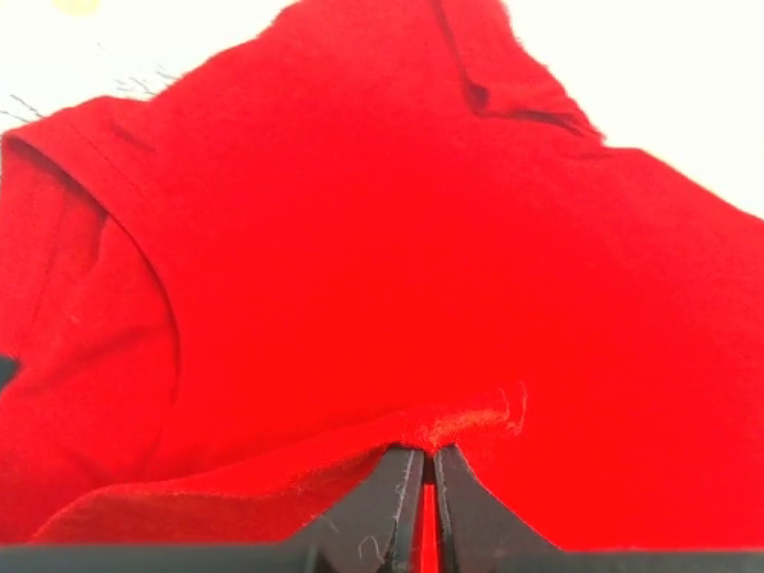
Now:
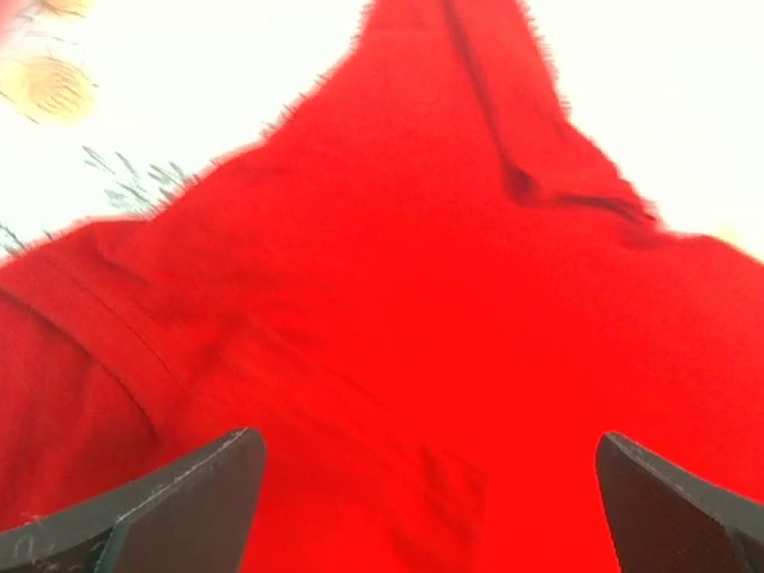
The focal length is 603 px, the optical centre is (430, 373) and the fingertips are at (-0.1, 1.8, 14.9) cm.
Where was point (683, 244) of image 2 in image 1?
[621, 157]
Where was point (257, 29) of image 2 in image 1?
out of view
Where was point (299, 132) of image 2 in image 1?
[285, 34]
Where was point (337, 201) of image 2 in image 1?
[318, 93]
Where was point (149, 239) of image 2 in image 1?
[154, 115]
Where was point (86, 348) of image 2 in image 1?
[102, 205]
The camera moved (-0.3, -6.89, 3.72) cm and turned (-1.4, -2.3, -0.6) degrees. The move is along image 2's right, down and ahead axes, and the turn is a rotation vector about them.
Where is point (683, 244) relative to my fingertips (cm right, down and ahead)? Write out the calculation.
In image 1: (621, 157)
Lens distortion: small
Corrected for the turn = (621, 157) rotated by (1.4, 2.3, 0.6) degrees = (652, 139)
Disparity in y = 139 − 244 = -105 px
Pixels from centre = 139 − 373 = -234 px
Depth = (focal length × move down − pixels from centre × move ahead) / disparity = (603 × (-6.89) − (-234) × 3.72) / (-105) = (-4154.67 − (-870.48)) / (-105) = -3284.19 / (-105) = 31.3 cm
Right of the camera = (x − centre x) × depth / focal length = (683 − 430) × 31.3 / 603 = 13.1 cm
Down from the camera = (y − centre y) × depth / focal length = (244 − 373) × 31.3 / 603 = -6.7 cm
From the fingertips = (right, down, depth) − fingertips = (13.1, -6.7, 31.3) − (-0.1, 1.8, 14.9) = (13.2, -8.5, 16.4) cm
Would the fingertips close on that exact spot? no
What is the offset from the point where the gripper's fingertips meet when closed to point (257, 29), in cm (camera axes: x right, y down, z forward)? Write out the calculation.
In image 1: out of view, so can't triangulate
Estimated depth ≈ 24.7 cm
Right of the camera ≈ -7.2 cm
Down from the camera ≈ -14.3 cm
From the fingertips = (right, down, depth) − fingertips = (-7.2, -14.3, 24.7) − (-0.1, 1.8, 14.9) = (-7.1, -16.1, 9.8) cm
Would the fingertips close on that exact spot? no
